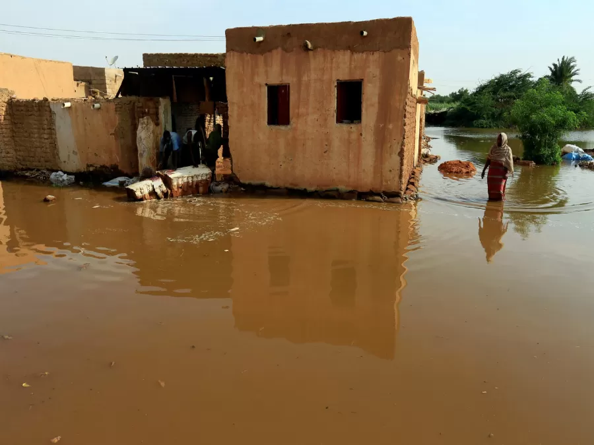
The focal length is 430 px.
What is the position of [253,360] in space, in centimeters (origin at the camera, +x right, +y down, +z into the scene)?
(-34, 109, 343)

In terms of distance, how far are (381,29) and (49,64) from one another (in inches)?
453

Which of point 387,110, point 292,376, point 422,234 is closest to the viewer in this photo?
point 292,376

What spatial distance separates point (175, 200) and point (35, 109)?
19.2 feet

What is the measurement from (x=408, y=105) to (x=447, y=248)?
12.6 ft

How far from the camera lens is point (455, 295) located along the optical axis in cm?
461

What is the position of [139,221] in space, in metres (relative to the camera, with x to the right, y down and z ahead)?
(-2.76, -0.01, 7.62)

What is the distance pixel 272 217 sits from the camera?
792 centimetres

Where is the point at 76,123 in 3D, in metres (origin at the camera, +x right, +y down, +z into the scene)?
(-5.91, -2.65, 11.63)

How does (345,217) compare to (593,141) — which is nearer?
(345,217)

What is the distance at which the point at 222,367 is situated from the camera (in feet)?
11.0

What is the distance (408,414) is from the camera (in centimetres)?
283

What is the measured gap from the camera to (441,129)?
153 ft

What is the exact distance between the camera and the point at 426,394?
302 cm

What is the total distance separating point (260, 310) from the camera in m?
4.31

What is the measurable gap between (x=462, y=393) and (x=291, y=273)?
2597 mm

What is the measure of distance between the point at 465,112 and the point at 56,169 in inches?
1734

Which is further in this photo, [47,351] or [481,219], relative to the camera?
[481,219]

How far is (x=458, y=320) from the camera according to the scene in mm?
4062

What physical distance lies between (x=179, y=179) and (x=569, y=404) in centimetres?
837

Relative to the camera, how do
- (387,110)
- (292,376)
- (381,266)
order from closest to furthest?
(292,376)
(381,266)
(387,110)

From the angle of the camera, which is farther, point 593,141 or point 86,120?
point 593,141

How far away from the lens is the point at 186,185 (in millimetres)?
9812
